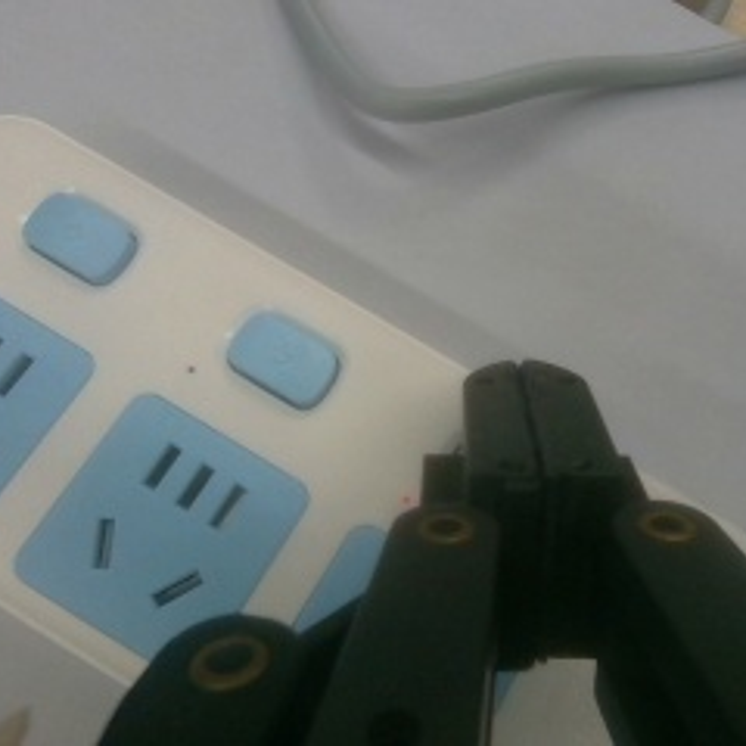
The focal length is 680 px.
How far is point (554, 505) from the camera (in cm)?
7.8
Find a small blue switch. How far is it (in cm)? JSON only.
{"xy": [79, 234], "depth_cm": 11.6}
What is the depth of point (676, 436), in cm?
15.0
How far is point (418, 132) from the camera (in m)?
0.163
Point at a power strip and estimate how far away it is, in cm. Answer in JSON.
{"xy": [122, 421], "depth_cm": 10.9}
